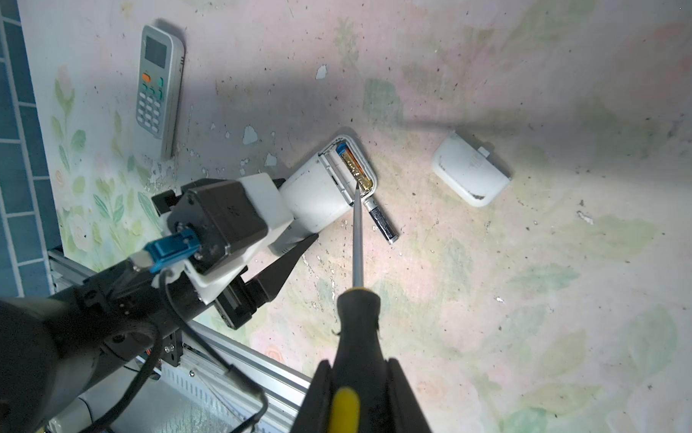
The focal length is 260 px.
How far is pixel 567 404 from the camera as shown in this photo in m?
0.19

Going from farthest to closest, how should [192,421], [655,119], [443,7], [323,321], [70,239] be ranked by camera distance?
[70,239]
[192,421]
[323,321]
[443,7]
[655,119]

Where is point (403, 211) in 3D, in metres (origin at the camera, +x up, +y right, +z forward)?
(0.004, 0.051, 0.221)

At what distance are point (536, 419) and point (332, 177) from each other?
0.835 feet

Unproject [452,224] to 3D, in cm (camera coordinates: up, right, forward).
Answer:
(-0.6, 8.7, 20.6)

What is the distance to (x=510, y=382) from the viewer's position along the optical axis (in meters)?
0.20

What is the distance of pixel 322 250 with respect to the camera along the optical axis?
0.26 m

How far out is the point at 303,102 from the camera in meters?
0.25

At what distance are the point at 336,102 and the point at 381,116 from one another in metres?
0.04

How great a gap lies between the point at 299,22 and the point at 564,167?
239 mm

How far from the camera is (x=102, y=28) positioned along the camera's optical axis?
358mm

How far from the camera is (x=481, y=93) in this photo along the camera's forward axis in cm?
18.4

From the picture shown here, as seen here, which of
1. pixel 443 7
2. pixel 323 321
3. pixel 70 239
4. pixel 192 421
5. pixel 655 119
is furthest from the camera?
pixel 70 239

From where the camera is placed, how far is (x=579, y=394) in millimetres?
184

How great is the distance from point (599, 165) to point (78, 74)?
625 mm

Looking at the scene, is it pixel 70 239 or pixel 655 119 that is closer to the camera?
pixel 655 119

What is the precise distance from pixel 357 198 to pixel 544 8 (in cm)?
16.4

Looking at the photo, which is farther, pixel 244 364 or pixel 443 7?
pixel 244 364

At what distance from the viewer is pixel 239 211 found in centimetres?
12.1

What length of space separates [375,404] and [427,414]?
0.746 feet

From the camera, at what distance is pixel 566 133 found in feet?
0.55

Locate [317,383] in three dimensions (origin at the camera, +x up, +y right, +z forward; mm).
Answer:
(-49, -9, 79)

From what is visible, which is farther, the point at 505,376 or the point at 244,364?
the point at 244,364
